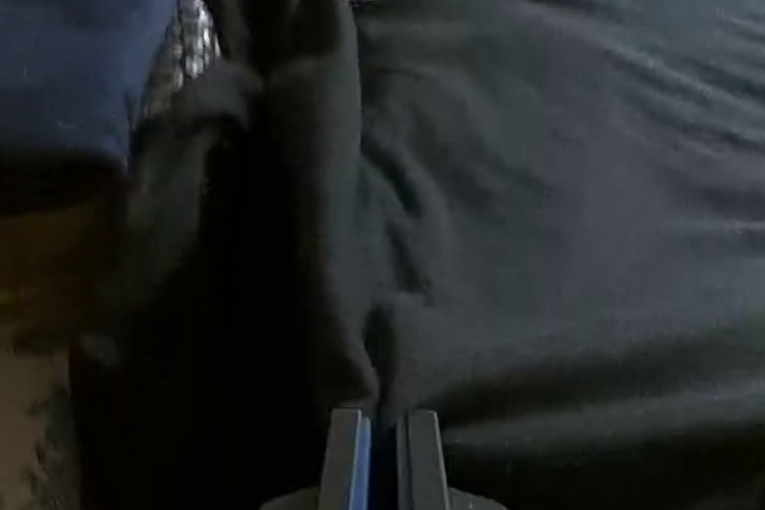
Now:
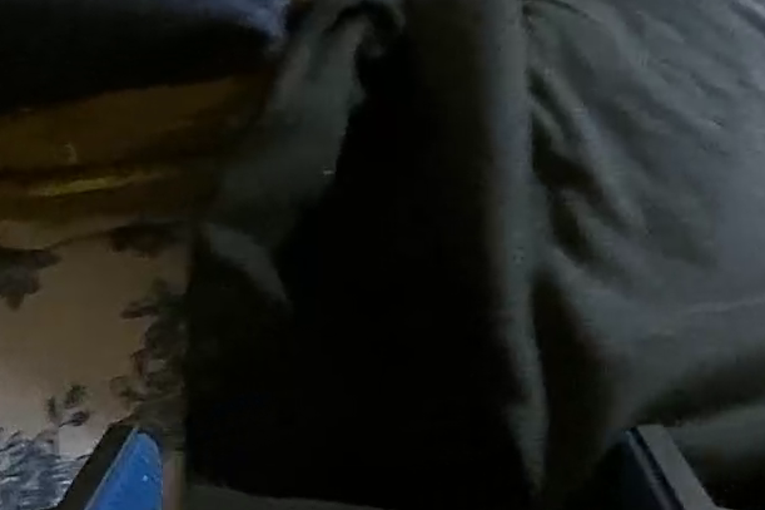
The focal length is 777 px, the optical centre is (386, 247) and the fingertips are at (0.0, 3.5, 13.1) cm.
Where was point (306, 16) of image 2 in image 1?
[151, 138]
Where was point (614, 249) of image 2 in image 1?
[454, 307]
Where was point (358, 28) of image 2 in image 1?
[205, 137]
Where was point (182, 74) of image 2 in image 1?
[54, 200]
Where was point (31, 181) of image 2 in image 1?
out of view
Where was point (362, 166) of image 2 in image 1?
[213, 267]
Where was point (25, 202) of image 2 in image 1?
out of view
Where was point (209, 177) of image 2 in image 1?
[82, 288]
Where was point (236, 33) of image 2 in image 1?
[90, 165]
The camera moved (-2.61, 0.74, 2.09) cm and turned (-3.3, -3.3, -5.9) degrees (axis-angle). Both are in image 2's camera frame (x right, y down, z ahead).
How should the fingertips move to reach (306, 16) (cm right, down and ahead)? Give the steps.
Same point in image 1: (151, 138)
Lens distortion: small
With the camera's turn undone = (151, 138) rotated by (3.3, 3.3, 5.9) degrees = (211, 73)
Shift in x = 211 − 306 = -95 px
Pixels from centre = 211 − 386 = -175 px
Depth = (focal length × move right − pixels from centre × move ahead) / shift = (777 × (-2.61) − (-175) × 2.09) / (-95) = (-2027.97 − (-365.75)) / (-95) = -1662.22 / (-95) = 17.5 cm
Right of the camera ≈ -1.9 cm
Down from the camera ≈ -5.4 cm
From the fingertips = (right, down, depth) − fingertips = (-1.9, -5.4, 17.5) − (0.0, 3.5, 13.1) = (-1.9, -8.9, 4.4) cm
Is that point where the fingertips would close? no
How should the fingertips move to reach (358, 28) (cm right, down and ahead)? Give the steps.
Same point in image 1: (205, 137)
Lens distortion: small
With the camera's turn undone = (205, 137) rotated by (3.3, 3.3, 5.9) degrees = (264, 77)
Shift in x = 264 − 358 = -94 px
Pixels from centre = 264 − 386 = -122 px
Depth = (focal length × move right − pixels from centre × move ahead) / shift = (777 × (-2.61) − (-122) × 2.09) / (-94) = (-2027.97 − (-254.98)) / (-94) = -1772.99 / (-94) = 18.9 cm
Right of the camera ≈ -0.7 cm
Down from the camera ≈ -5.5 cm
From the fingertips = (right, down, depth) − fingertips = (-0.7, -5.5, 18.9) − (0.0, 3.5, 13.1) = (-0.7, -9.0, 5.8) cm
Is that point where the fingertips would close? no
